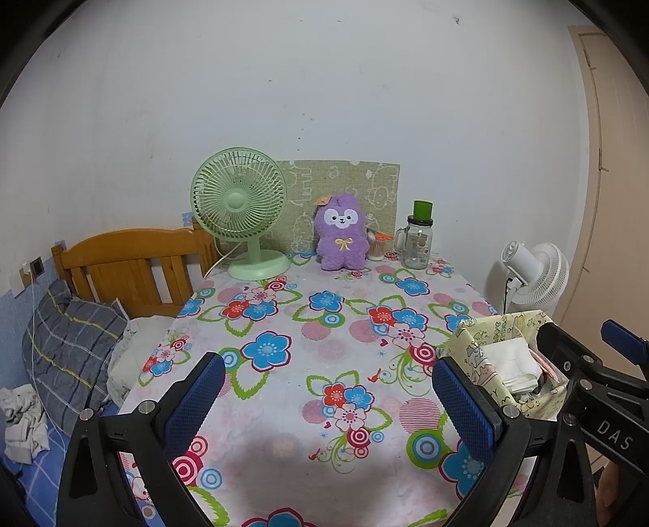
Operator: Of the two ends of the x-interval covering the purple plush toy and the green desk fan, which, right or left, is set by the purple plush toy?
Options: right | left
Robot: right
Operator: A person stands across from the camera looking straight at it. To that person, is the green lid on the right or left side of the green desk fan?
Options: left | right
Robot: left
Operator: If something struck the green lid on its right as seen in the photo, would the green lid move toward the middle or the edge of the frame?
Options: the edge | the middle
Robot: the middle
